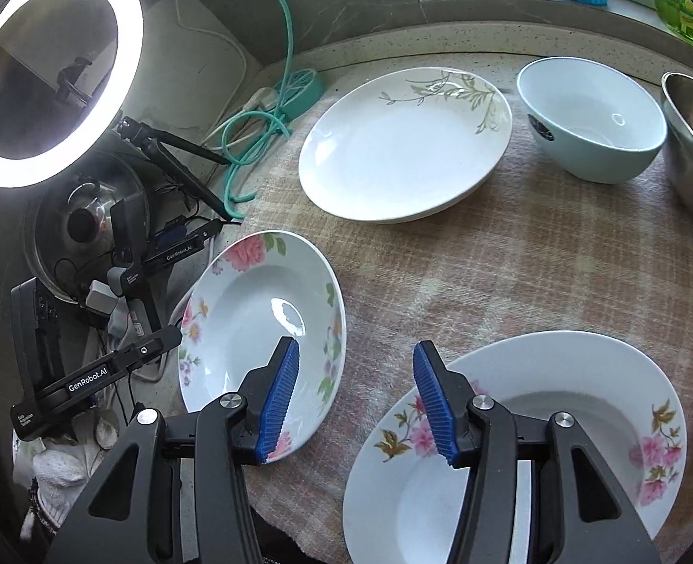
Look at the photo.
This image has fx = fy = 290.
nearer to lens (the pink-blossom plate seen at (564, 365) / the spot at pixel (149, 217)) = the pink-blossom plate seen at (564, 365)
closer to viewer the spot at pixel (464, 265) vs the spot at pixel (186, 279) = the spot at pixel (464, 265)
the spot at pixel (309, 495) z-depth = 16.8 centimetres
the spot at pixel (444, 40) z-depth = 27.6 centimetres
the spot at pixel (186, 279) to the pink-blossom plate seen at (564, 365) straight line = 41.2 centimetres
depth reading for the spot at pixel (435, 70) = 20.3 centimetres
